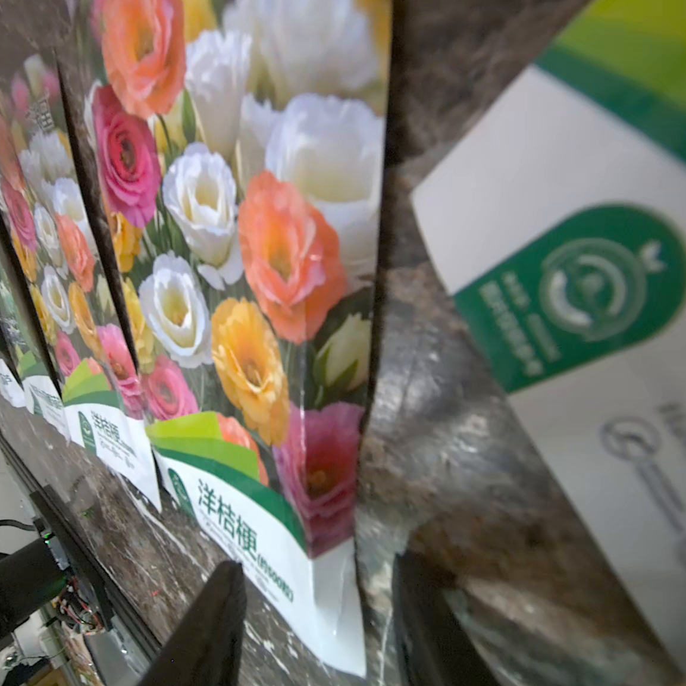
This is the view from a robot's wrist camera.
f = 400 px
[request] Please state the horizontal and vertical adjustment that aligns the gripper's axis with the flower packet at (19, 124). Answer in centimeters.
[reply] The in-plane displacement from the gripper axis to the flower packet at (19, 124) amounts to 12.2 centimeters to the left and 9.2 centimeters up.
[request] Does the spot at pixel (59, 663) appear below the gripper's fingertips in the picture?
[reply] Yes.
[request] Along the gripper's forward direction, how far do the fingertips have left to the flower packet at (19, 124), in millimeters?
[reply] Roughly 119 millimeters ahead of the tips.
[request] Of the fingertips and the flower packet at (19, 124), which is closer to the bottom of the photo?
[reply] The fingertips are closer to the bottom edge than the flower packet at (19, 124).
